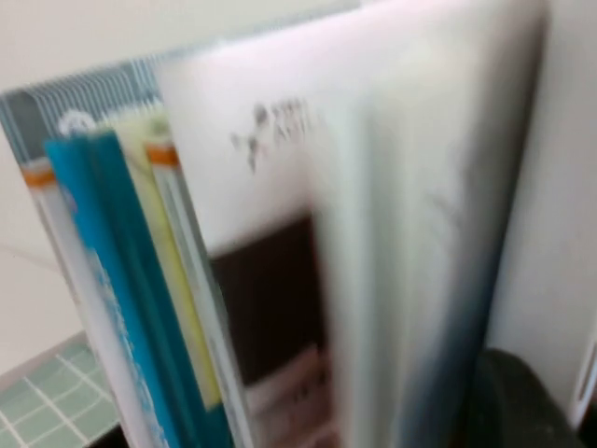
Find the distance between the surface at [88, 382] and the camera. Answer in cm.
Its depth is about 57.9 cm.
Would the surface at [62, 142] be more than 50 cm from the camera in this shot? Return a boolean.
False
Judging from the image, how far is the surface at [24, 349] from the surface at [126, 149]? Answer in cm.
About 55.8 cm apart.
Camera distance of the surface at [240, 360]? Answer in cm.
I'd estimate 19.7 cm.
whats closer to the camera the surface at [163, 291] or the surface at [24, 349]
The surface at [163, 291], it seems.
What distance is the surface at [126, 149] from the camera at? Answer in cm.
Estimated at 19.2 cm.
